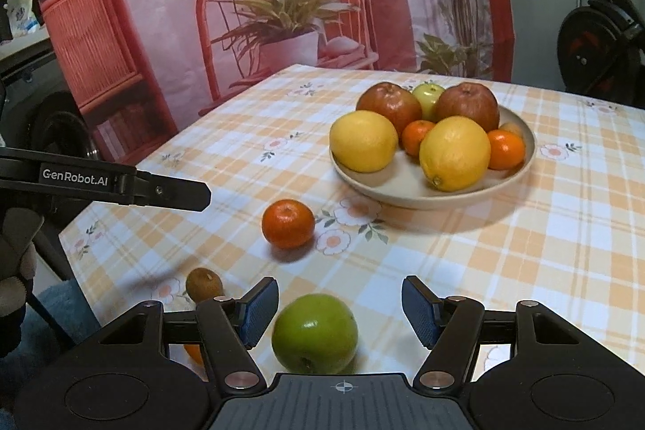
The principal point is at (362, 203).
What are the coordinates, in centimetres, of the kiwi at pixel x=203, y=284 in a camera-centered frame with axes x right, y down, z forward? (-9.5, 5.5, 21.4)
Write the position of the green apple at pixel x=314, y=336 relative to the camera as x, y, z, in centimetres, using the axes x right, y down, z forward. (-1.0, 5.3, 12.7)
